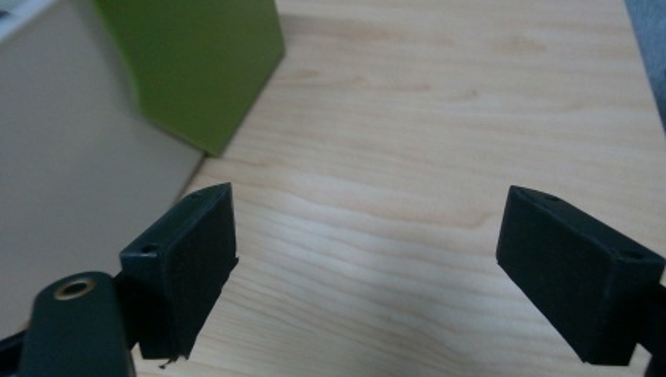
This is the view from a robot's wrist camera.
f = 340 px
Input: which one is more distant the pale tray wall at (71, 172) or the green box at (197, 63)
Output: The green box is the farther one.
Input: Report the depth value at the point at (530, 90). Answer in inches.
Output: I'd estimate 9.1 in.
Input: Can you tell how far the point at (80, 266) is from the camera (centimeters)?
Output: 14.6 cm from the camera.
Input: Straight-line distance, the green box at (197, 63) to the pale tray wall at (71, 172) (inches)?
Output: I'd say 3.3 in.
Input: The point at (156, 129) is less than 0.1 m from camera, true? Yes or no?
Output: no
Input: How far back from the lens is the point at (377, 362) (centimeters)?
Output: It's 14.5 cm away.
